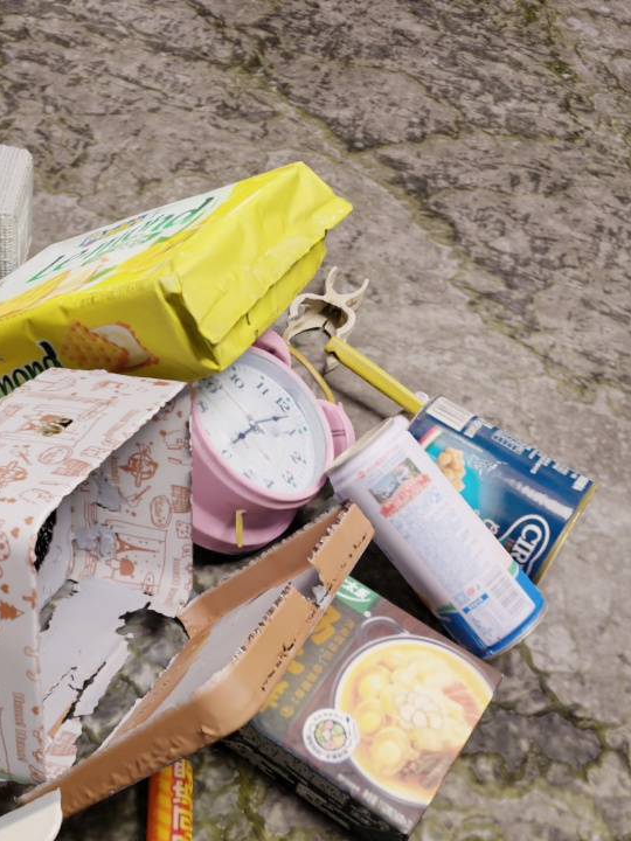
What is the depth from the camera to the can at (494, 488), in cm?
63.9
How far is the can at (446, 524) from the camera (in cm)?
59.0
